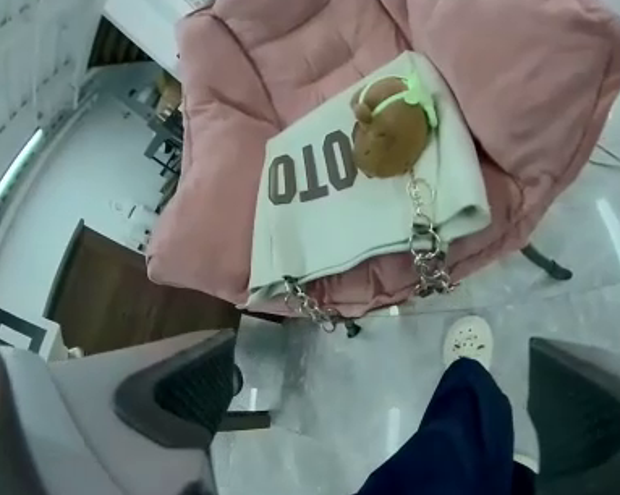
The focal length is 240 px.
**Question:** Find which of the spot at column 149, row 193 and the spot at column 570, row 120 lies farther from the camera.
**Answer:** The spot at column 149, row 193.

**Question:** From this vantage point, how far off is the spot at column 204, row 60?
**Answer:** ~0.490 metres.

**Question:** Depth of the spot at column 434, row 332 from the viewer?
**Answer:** ~0.563 metres.

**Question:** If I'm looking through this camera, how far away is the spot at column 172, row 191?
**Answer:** ~4.281 metres.

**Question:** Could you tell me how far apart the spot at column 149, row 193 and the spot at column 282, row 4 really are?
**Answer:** ~4.950 metres.

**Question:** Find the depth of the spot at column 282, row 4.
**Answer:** ~0.407 metres.

